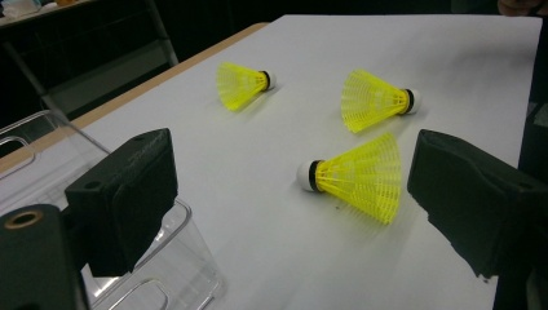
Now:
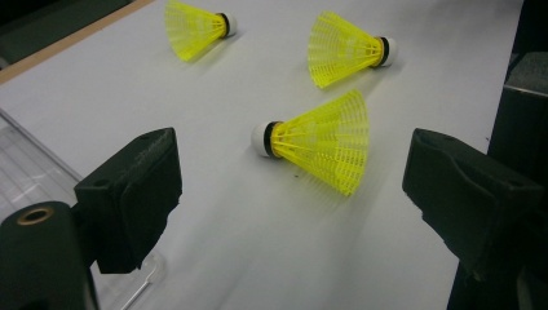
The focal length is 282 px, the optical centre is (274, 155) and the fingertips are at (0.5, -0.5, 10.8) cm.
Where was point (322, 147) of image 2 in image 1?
[362, 180]
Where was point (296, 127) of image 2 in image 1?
[337, 164]
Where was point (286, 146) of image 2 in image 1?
[329, 180]
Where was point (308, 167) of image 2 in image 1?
[349, 198]
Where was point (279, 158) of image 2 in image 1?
[322, 192]
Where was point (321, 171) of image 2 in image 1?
[362, 200]
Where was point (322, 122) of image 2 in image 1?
[360, 159]
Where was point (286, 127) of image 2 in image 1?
[328, 164]
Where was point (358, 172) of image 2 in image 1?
[394, 204]
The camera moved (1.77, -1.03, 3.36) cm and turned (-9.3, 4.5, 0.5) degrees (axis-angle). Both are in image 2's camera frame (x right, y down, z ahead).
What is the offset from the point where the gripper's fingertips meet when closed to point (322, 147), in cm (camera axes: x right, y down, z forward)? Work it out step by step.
Same point in image 1: (362, 180)
Lens distortion: small
Corrected for the turn = (362, 180) rotated by (9.3, -4.5, -0.5) degrees = (338, 133)
Parallax in x = 338 − 322 = 16 px
Pixels from centre = 338 − 274 = 64 px
Depth = (focal length × move right − pixels from centre × move ahead) ÷ parallax = (282 × 1.77 − 64 × 3.36) ÷ 16 = (499.14 − 215.04) ÷ 16 = 284.1 ÷ 16 = 17.8 cm
Right of the camera = (x − centre x) × depth ÷ focal length = (322 − 274) × 17.8 ÷ 282 = 3.0 cm
Down from the camera = (y − centre y) × depth ÷ focal length = (147 − 155) × 17.8 ÷ 282 = -0.5 cm
Offset = (right, down, depth) − fingertips = (3.0, -0.5, 17.8) − (0.5, -0.5, 10.8) = (2.5, 0.0, 7.0) cm
Would the fingertips close on that exact spot? no
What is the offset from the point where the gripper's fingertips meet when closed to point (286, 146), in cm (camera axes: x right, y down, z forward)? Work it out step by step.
Same point in image 1: (329, 180)
Lens distortion: small
Corrected for the turn = (329, 180) rotated by (9.3, -4.5, -0.5) degrees = (306, 134)
Parallax in x = 306 − 286 = 20 px
Pixels from centre = 306 − 274 = 32 px
Depth = (focal length × move right − pixels from centre × move ahead) ÷ parallax = (282 × 1.77 − 32 × 3.36) ÷ 20 = (499.14 − 107.52) ÷ 20 = 391.62 ÷ 20 = 19.6 cm
Right of the camera = (x − centre x) × depth ÷ focal length = (286 − 274) × 19.6 ÷ 282 = 0.8 cm
Down from the camera = (y − centre y) × depth ÷ focal length = (146 − 155) × 19.6 ÷ 282 = -0.6 cm
Offset = (right, down, depth) − fingertips = (0.8, -0.6, 19.6) − (0.5, -0.5, 10.8) = (0.3, -0.1, 8.8) cm
Would the fingertips close on that exact spot? no
